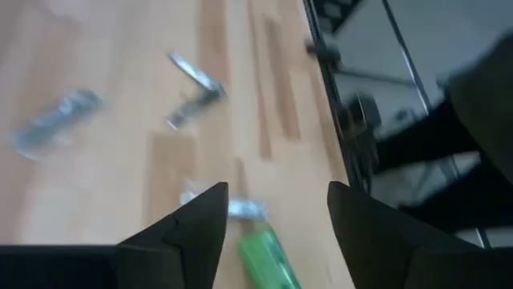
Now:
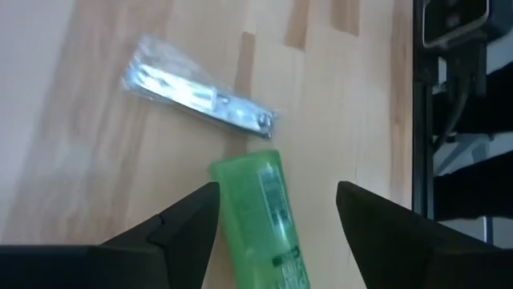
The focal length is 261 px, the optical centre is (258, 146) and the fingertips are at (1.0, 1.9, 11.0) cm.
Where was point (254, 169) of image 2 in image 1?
[261, 240]
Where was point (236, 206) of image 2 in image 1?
[257, 263]
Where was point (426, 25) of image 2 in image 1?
[340, 123]
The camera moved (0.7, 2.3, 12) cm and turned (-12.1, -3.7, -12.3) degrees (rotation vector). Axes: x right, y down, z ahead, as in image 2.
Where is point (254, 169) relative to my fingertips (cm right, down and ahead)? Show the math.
Same point in image 1: (261, 240)
Lens distortion: small
Corrected for the turn = (261, 240) rotated by (12.1, 3.7, 12.3) degrees = (264, 182)
Parallax in y = 182 − 169 = 13 px
Pixels from centre = 182 − 146 = 36 px
Depth = (focal length × move down − pixels from centre × move ahead) / parallax = (261 × 2.3 − 36 × 12) / 13 = (600.3 − 432) / 13 = 168.3 / 13 = 12.9 cm
Right of the camera = (x − centre x) × depth / focal length = (254 − 258) × 12.9 / 261 = -0.2 cm
Down from the camera = (y − centre y) × depth / focal length = (169 − 146) × 12.9 / 261 = 1.1 cm
Offset = (right, down, depth) − fingertips = (-0.2, 1.1, 12.9) − (1.0, 1.9, 11.0) = (-1.2, -0.8, 1.9) cm
Between the fingers? no
